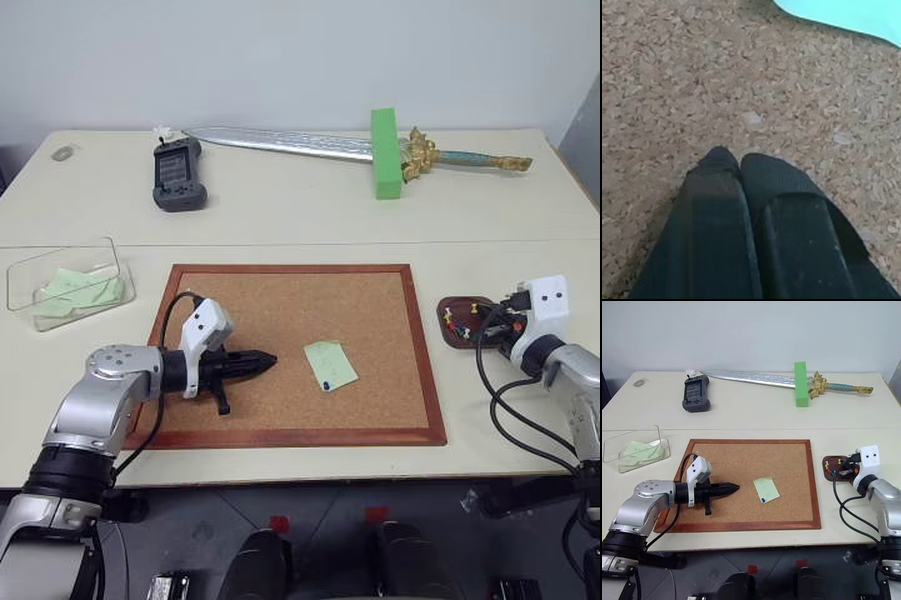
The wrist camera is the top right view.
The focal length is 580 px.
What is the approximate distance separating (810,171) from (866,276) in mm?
46

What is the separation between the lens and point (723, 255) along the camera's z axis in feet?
0.240

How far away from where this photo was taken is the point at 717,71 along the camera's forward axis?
0.402 feet

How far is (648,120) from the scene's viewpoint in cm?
11.1

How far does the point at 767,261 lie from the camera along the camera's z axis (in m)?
0.072

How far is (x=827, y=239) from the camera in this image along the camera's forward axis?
74 millimetres

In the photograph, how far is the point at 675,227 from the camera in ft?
0.275

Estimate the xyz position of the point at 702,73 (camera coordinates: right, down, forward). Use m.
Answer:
(-0.010, -0.016, 0.121)

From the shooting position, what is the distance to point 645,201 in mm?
102

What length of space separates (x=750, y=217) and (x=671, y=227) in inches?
0.46

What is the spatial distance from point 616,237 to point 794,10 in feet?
0.234

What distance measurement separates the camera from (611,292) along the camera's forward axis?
9.2 cm

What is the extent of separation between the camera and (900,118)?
130 mm

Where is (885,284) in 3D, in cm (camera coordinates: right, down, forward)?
(1.6, 1.6, 7.1)

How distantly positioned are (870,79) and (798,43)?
0.060ft

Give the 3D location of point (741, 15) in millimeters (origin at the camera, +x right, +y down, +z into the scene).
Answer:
(-3, -31, 133)
